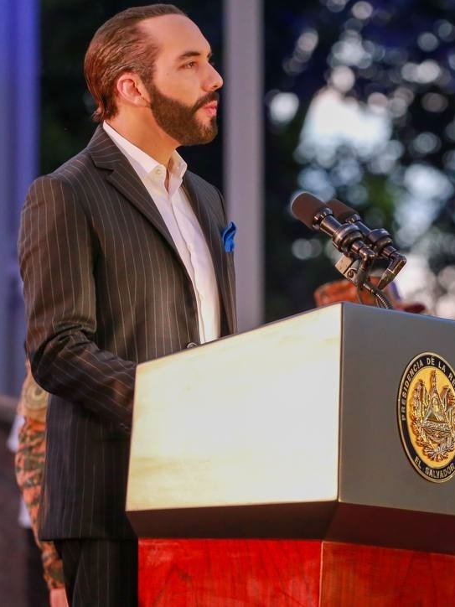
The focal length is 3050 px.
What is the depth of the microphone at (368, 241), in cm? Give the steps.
Edge pixels: (337, 199), (382, 290)
Real size parallel to the image plane ≈ 14.9 cm
Size in pixels = √((382 - 337)² + (290 - 199)²) = 102 px
Distance = focal length · real size / size in pixels = 3050 · 14.9 / 102 = 445.5 cm
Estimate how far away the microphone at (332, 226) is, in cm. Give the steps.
Edge pixels: (295, 194), (371, 253)
Real size parallel to the image plane ≈ 14.2 cm
Size in pixels = √((371 - 295)² + (253 - 194)²) = 96 px
Distance = focal length · real size / size in pixels = 3050 · 14.2 / 96 = 451.1 cm
